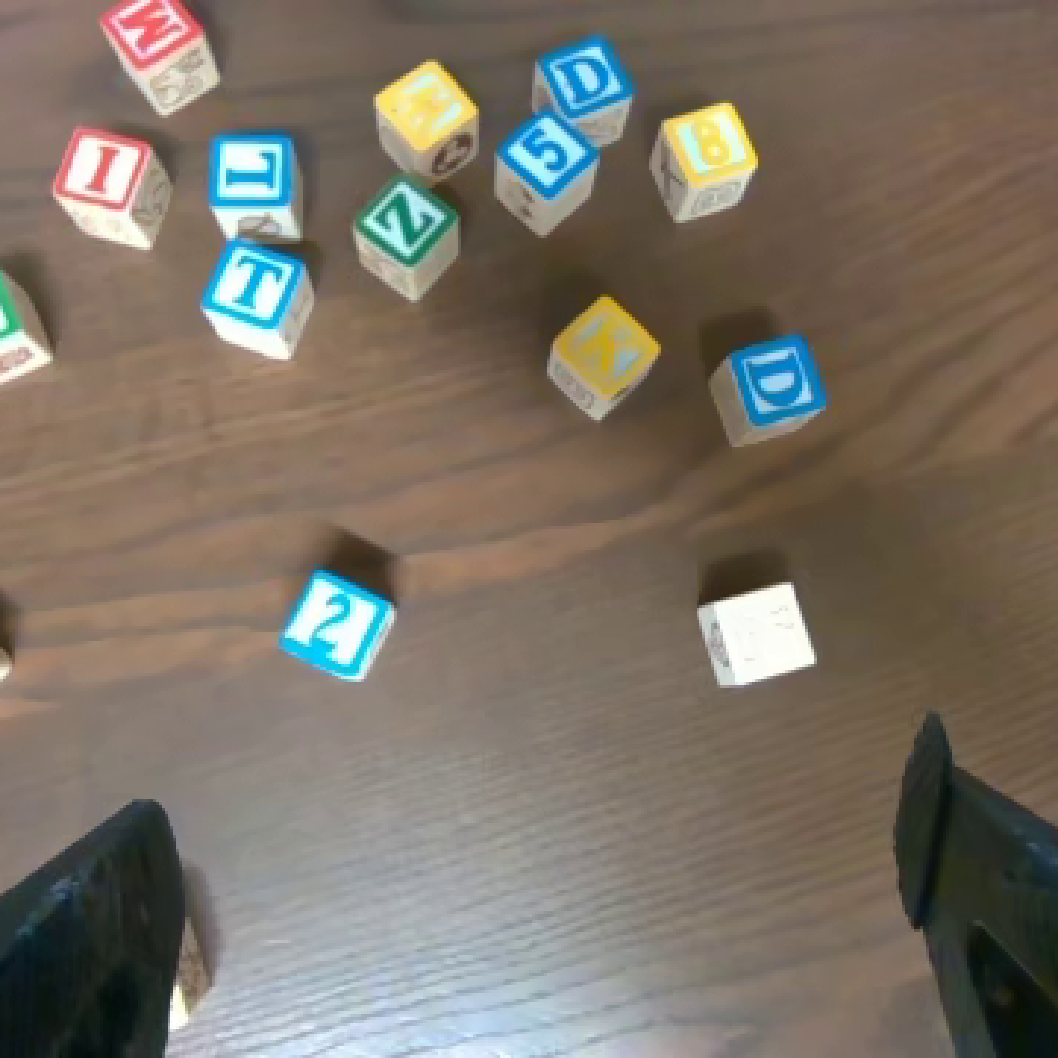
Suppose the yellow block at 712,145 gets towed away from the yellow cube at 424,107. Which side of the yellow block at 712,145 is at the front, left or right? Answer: right
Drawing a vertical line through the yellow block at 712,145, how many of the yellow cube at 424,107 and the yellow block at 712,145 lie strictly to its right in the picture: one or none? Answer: none
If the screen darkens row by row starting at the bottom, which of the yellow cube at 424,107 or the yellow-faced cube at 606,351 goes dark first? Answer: the yellow-faced cube
